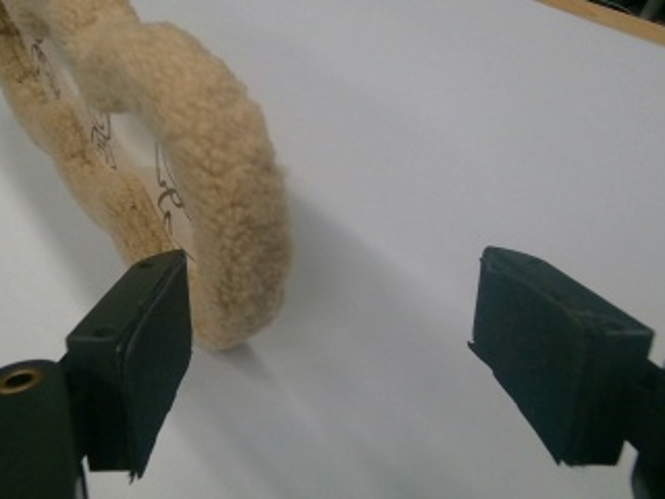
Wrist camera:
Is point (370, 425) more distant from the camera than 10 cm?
Yep
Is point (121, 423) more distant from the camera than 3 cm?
Yep
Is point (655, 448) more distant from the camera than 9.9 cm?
Nope
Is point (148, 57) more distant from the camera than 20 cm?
Nope
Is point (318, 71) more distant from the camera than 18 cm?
Yep
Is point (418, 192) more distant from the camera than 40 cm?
Nope
